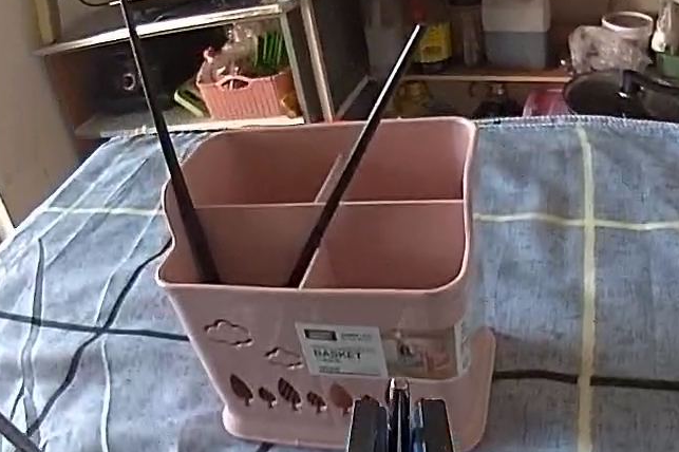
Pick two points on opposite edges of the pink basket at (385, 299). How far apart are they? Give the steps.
True size ≈ 17.1 cm
Edge pixels: (315, 124), (334, 448)
Size in the image = √((334 − 315)² + (448 − 124)²) = 325 px
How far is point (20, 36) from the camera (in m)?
1.364
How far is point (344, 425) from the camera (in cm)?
33.0
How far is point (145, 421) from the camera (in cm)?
35.9
